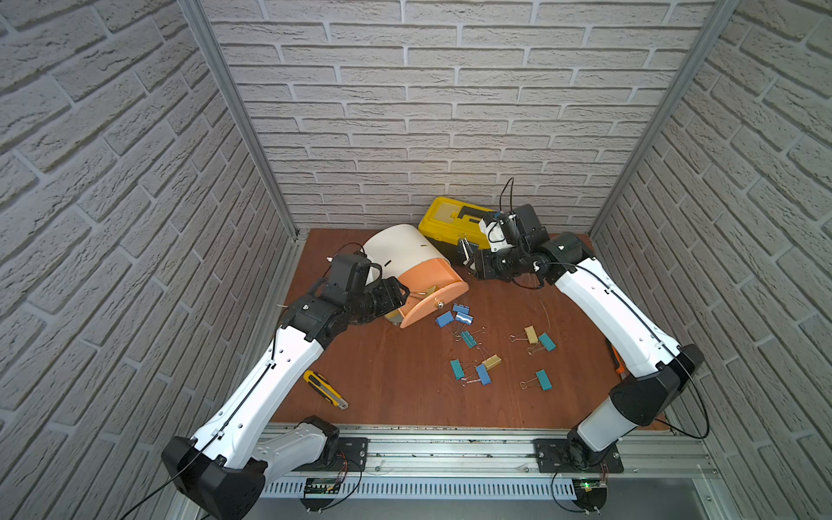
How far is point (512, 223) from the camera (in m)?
0.574
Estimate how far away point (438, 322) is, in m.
0.975
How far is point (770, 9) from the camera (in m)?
0.620
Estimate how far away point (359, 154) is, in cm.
101.4
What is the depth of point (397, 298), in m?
0.642
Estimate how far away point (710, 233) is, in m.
0.748
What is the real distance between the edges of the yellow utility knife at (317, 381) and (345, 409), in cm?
10.8
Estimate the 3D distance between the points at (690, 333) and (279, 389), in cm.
95.5
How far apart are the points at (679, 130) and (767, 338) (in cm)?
55.6
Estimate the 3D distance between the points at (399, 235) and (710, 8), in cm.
91.0
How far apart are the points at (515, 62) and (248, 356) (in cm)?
112.4
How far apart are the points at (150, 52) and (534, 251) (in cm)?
82.4
